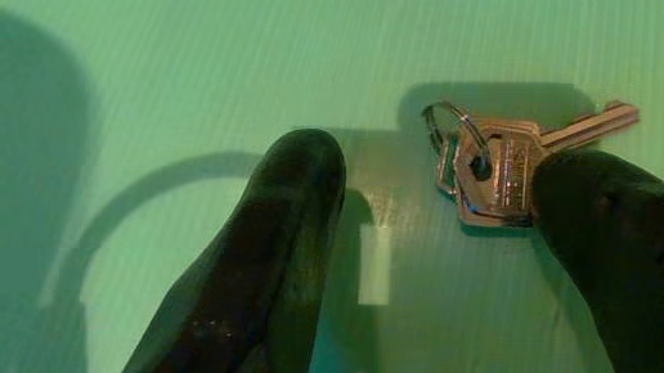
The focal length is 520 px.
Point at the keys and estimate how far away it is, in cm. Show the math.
Pixel: (506, 165)
Endpoints: (530, 121), (530, 224)
Size in the image = 224 - 121 = 103 px
Physical size ≈ 2.2 cm
Depth = focal length * physical size / size in the image = 520 * 2.2 / 103 = 11.1 cm
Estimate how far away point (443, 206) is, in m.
0.110
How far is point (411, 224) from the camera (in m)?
0.109
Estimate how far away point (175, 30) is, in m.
0.132
